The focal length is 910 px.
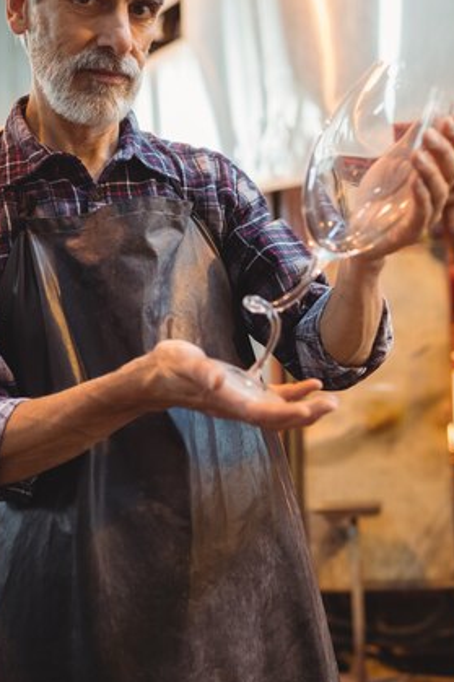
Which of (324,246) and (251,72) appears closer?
(324,246)

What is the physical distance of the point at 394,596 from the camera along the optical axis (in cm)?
473

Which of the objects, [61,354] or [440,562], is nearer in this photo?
[61,354]

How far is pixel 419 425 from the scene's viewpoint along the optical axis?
4270mm

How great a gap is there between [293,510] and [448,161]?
62 cm

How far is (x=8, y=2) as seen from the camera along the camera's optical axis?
1495mm

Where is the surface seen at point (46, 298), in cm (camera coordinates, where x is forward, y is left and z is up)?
(136, 27, 6)

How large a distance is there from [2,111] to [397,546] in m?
9.10

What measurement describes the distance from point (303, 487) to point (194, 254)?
2987mm

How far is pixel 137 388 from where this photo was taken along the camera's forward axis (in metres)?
1.06

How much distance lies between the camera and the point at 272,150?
3.75 meters

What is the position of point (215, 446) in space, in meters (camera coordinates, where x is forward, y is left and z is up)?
(1.38, 0.02, -0.16)

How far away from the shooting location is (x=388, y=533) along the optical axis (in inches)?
169

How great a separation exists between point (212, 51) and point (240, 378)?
315 cm

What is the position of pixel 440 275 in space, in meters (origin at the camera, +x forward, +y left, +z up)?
(4.32, -1.01, 0.31)

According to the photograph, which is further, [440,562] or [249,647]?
[440,562]

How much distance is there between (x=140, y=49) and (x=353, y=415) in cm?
305

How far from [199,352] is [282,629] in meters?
0.57

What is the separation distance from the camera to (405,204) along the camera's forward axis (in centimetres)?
118

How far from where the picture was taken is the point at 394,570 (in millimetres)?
4263

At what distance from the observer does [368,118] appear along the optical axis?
1277 mm
